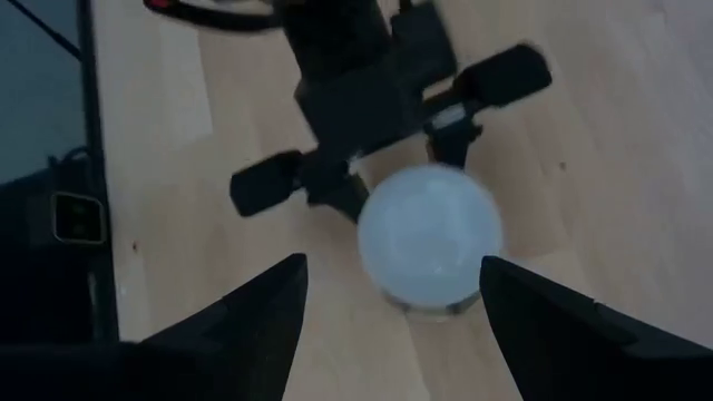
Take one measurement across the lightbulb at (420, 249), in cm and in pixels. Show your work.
True size: about 5.8 cm
Edges: (395, 296), (462, 172)
Size in the image = sqrt((462 - 395)^2 + (296 - 172)^2) = 141 px
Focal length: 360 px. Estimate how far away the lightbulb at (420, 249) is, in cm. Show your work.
Depth = focal length * true size / size in the image = 360 * 5.8 / 141 = 14.8 cm
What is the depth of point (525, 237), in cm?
26.2
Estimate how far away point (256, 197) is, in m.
0.21
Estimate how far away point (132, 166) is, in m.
0.34
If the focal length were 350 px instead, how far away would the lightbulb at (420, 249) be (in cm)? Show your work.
Depth = focal length * true size / size in the image = 350 * 5.8 / 141 = 14.4 cm
